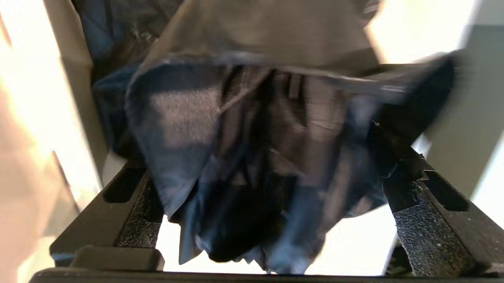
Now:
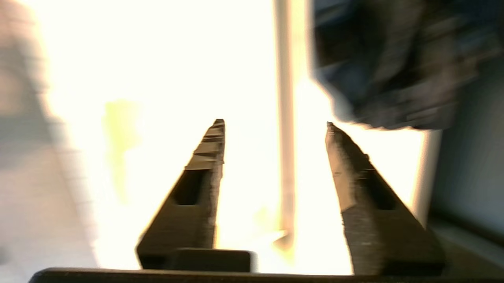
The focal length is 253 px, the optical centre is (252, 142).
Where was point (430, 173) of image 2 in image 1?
out of view
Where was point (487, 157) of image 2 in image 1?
out of view
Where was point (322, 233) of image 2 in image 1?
out of view
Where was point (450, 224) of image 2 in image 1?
out of view
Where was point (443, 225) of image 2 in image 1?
out of view
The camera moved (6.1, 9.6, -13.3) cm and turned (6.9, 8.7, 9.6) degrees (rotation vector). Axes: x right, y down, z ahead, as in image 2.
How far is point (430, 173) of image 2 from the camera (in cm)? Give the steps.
Match in image 1: out of view, so can't triangulate
Estimated depth ≈ 47.3 cm
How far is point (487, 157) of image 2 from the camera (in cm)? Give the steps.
Match in image 1: out of view, so can't triangulate
Estimated depth ≈ 41.6 cm
